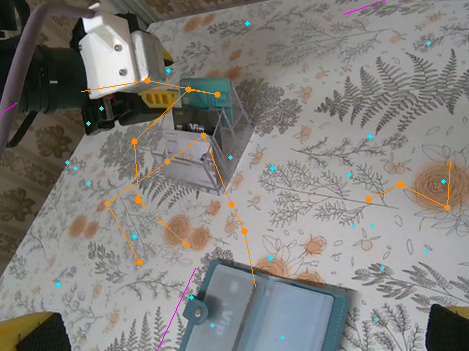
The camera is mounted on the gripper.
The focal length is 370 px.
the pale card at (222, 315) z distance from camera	352 mm
